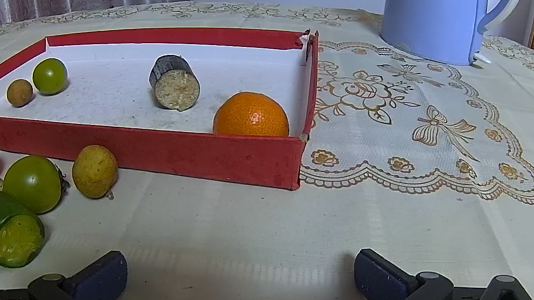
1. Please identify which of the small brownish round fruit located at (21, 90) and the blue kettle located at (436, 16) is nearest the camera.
The small brownish round fruit.
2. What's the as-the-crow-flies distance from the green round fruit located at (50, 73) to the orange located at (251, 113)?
0.21 m.
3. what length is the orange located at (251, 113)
0.04 m.
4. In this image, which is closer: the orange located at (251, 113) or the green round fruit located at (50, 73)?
The orange.
